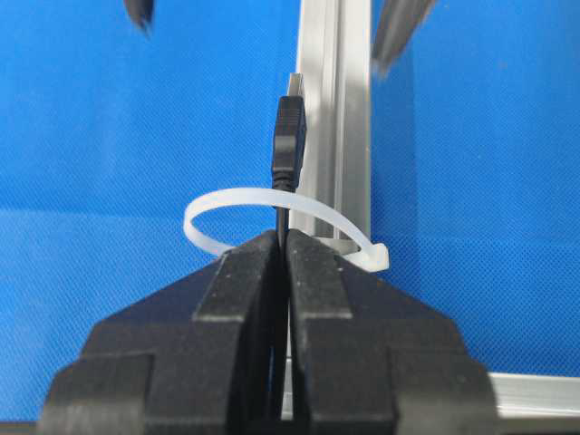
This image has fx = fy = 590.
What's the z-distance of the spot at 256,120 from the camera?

Depth: 250 millimetres.

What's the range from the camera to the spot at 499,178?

That's 239 millimetres.

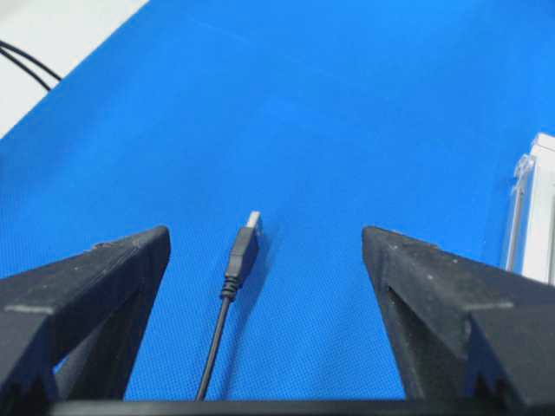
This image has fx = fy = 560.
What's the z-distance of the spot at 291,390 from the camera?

Depth: 230 millimetres.

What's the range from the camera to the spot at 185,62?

That's 347 millimetres.

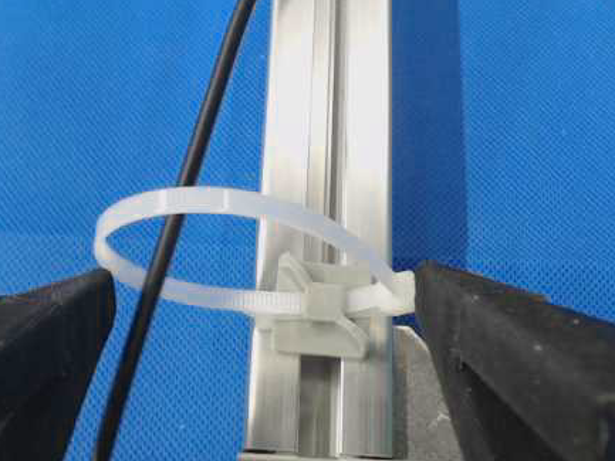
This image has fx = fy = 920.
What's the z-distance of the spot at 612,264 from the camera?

Depth: 229 millimetres.

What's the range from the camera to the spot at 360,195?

That's 204 millimetres.

